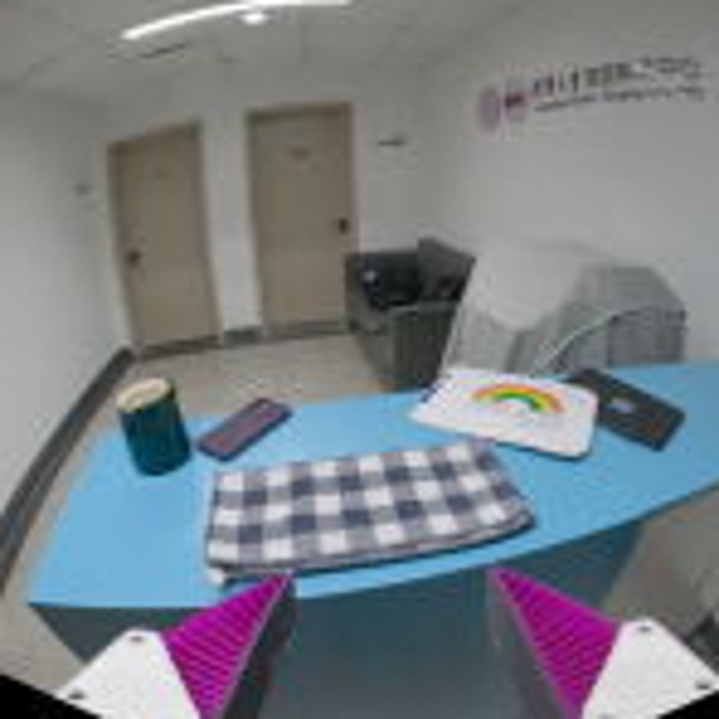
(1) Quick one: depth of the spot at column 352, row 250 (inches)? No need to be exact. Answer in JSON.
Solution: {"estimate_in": 153}
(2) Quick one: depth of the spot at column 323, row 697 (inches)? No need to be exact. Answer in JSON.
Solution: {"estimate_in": 19}
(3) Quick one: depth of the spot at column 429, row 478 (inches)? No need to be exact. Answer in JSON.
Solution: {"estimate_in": 20}
